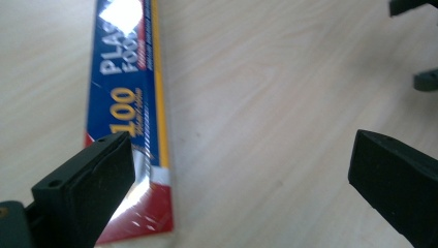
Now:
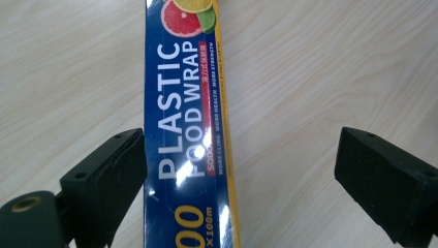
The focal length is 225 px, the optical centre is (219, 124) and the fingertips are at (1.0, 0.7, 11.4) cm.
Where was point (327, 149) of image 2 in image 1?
[259, 84]
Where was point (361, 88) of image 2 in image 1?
[286, 42]
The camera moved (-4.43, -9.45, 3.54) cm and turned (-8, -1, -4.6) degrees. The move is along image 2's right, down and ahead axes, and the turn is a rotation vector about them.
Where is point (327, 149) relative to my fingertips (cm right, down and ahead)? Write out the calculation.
Same point in image 1: (259, 84)
Lens distortion: small
With the camera's turn undone = (259, 84) rotated by (8, 1, 4.6) degrees = (269, 54)
Parallax in y = 54 - 149 = -95 px
Pixels from centre = 54 - 124 = -70 px
Depth = (focal length * move down - pixels from centre * move ahead) / parallax = (225 * (-9.45) - (-70) * 3.54) / (-95) = (-2126.25 - (-247.8)) / (-95) = -1878.45 / (-95) = 19.8 cm
Right of the camera = (x - centre x) * depth / focal length = (327 - 219) * 19.8 / 225 = 9.5 cm
Down from the camera = (y - centre y) * depth / focal length = (149 - 124) * 19.8 / 225 = 2.2 cm
From the fingertips = (right, down, depth) - fingertips = (9.5, 2.2, 19.8) - (1.0, 0.7, 11.4) = (8.5, 1.5, 8.4) cm
Between the fingers? no
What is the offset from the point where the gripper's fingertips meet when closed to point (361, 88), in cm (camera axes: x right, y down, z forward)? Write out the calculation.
Same point in image 1: (286, 42)
Lens distortion: small
With the camera's turn undone = (286, 42) rotated by (8, 1, 4.6) degrees = (303, 10)
Parallax in y = 10 - 88 = -78 px
Pixels from centre = 10 - 124 = -114 px
Depth = (focal length * move down - pixels from centre * move ahead) / parallax = (225 * (-9.45) - (-114) * 3.54) / (-78) = (-2126.25 - (-403.56)) / (-78) = -1722.69 / (-78) = 22.1 cm
Right of the camera = (x - centre x) * depth / focal length = (361 - 219) * 22.1 / 225 = 13.9 cm
Down from the camera = (y - centre y) * depth / focal length = (88 - 124) * 22.1 / 225 = -3.5 cm
From the fingertips = (right, down, depth) - fingertips = (13.9, -3.5, 22.1) - (1.0, 0.7, 11.4) = (12.9, -4.2, 10.7) cm
Between the fingers? no
